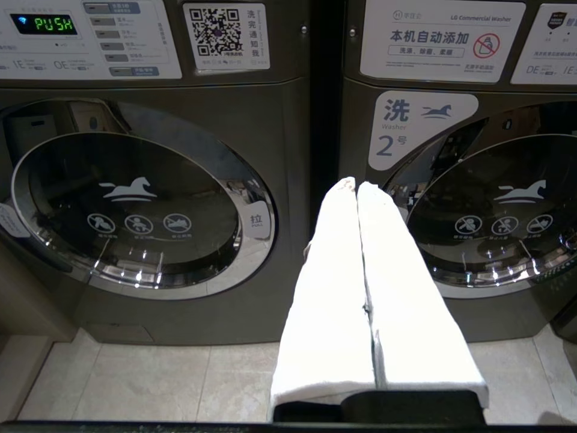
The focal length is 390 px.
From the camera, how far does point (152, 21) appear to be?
1.629ft

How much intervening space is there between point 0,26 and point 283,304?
75.6cm

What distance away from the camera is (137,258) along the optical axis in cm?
87.8

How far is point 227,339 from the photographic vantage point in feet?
3.82

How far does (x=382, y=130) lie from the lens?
1.963 ft

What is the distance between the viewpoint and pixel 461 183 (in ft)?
2.25

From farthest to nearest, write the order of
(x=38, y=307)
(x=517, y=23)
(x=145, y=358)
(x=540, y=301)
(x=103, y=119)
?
1. (x=145, y=358)
2. (x=38, y=307)
3. (x=540, y=301)
4. (x=103, y=119)
5. (x=517, y=23)

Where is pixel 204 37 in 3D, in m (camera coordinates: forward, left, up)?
(0.513, 0.106, 0.227)

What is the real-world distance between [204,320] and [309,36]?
796 millimetres

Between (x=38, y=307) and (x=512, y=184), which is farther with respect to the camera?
(x=38, y=307)

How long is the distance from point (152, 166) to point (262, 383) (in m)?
0.71

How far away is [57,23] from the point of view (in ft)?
1.65

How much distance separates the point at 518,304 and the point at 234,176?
2.640 feet

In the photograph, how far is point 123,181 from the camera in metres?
0.72

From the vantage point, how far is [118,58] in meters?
0.53

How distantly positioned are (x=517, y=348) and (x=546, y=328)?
0.424ft

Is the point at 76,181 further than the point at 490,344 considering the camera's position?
No

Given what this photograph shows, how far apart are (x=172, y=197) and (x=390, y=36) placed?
0.47 m

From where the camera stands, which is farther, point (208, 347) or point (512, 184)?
point (208, 347)

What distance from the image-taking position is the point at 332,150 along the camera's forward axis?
0.70 metres

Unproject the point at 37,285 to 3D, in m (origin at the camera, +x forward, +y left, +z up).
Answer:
(1.035, 0.626, -0.173)

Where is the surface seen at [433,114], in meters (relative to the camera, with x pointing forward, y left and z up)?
(0.570, -0.214, 0.151)

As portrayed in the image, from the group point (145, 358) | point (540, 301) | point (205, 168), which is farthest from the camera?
point (145, 358)
